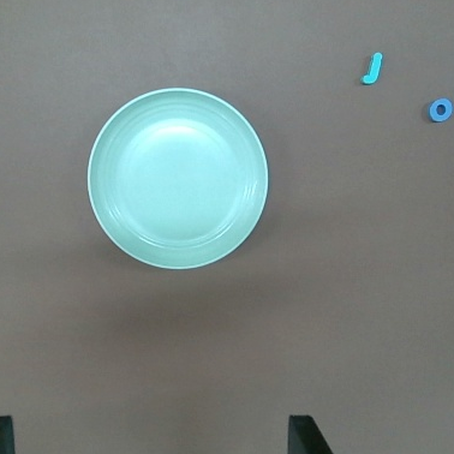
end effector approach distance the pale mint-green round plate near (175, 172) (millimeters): 373
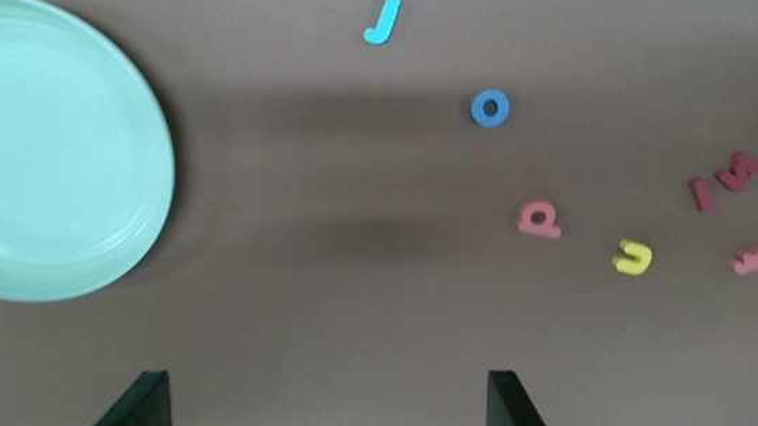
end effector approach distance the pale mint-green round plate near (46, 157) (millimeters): 189
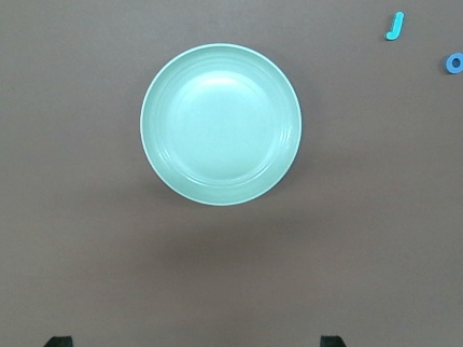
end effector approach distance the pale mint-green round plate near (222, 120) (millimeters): 374
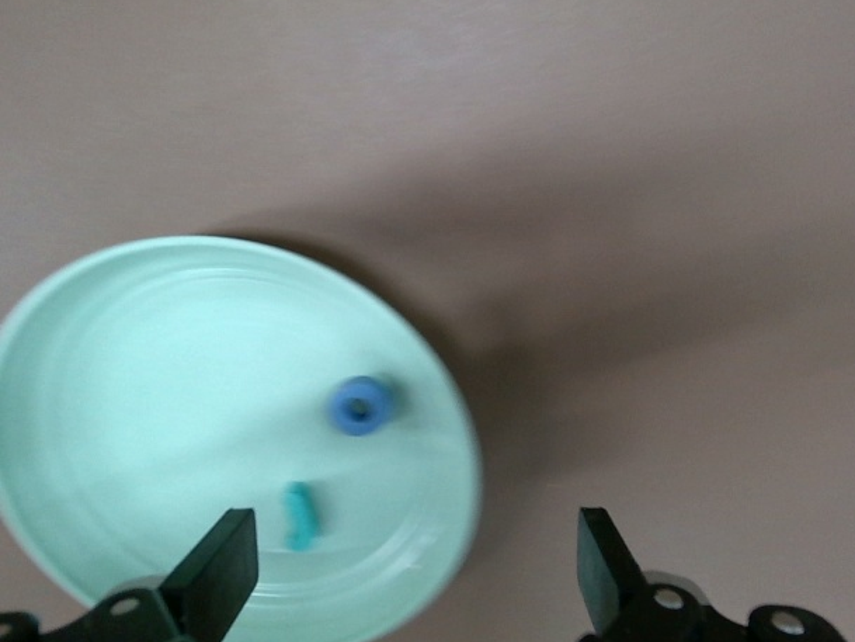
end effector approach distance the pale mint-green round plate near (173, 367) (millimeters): 62
